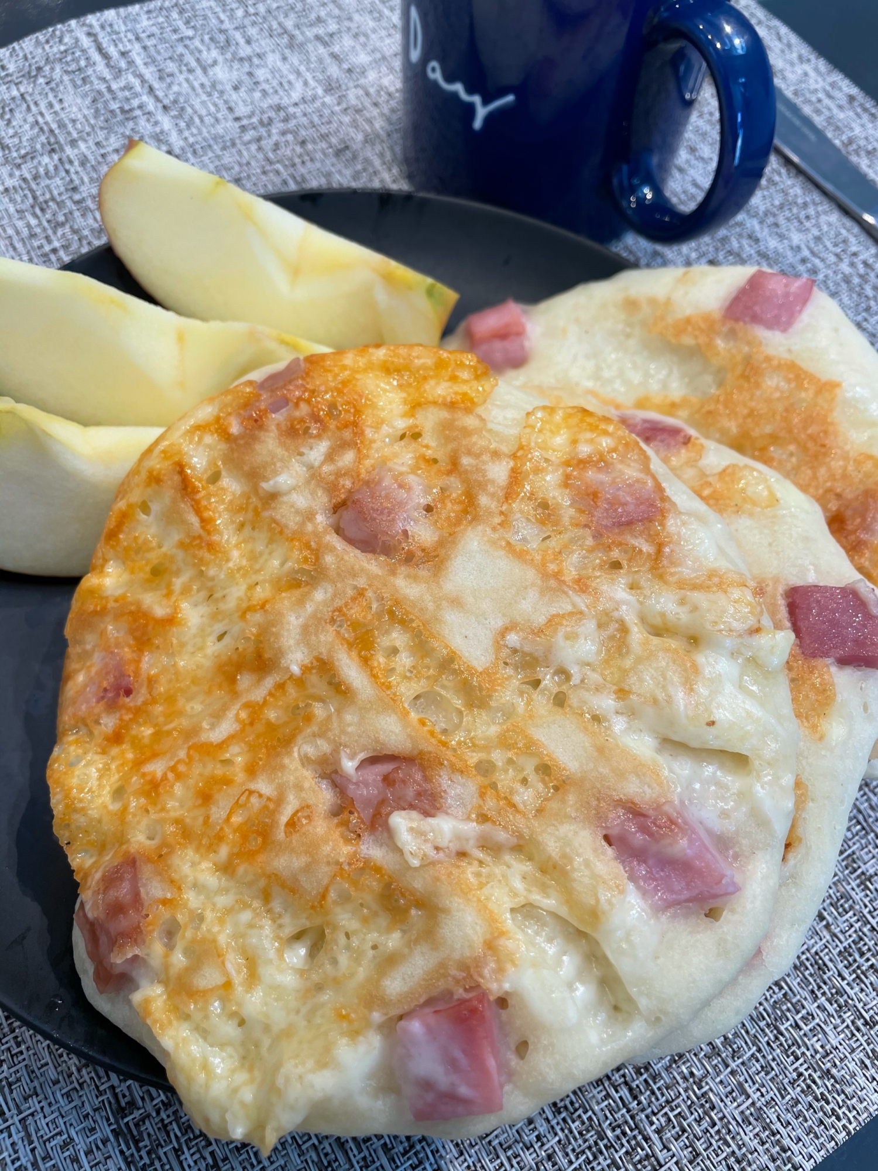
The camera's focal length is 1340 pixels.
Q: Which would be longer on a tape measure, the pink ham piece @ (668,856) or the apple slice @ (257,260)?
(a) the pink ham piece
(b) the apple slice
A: (b)
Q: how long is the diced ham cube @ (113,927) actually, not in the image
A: 1.8 cm
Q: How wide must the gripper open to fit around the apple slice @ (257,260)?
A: 2.2 cm
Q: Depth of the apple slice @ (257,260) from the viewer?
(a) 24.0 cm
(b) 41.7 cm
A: (a)
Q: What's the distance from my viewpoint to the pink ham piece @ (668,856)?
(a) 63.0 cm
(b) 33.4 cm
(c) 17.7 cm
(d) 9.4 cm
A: (c)
